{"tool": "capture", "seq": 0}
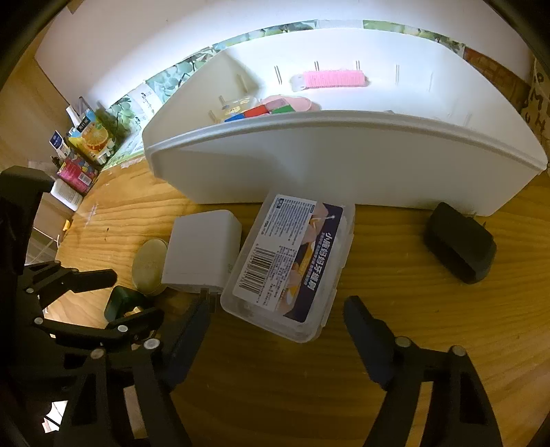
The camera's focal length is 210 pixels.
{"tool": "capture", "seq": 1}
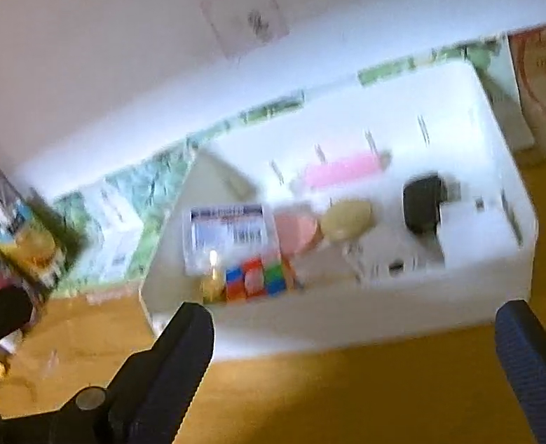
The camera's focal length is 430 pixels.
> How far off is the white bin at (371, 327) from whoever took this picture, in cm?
29.6 centimetres
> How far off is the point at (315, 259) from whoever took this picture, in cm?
40.6 centimetres
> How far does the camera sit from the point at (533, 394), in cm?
7.7 centimetres
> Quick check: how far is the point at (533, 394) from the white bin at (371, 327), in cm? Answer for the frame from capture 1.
22.2 centimetres
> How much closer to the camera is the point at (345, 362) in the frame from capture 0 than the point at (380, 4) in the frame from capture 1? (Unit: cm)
23.9 centimetres
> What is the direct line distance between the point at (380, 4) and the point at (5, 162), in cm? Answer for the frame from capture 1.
58.7 centimetres
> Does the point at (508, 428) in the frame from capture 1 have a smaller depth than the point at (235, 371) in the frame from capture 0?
No
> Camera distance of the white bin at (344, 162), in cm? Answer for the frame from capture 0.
10.8 centimetres
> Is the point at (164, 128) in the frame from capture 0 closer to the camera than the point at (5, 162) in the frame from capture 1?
Yes
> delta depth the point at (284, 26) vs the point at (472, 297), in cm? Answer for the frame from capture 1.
13.3 centimetres
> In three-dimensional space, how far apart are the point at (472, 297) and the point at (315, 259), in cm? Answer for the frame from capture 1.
17.6 centimetres
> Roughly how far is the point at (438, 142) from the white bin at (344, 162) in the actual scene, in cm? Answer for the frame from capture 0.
5.5 centimetres
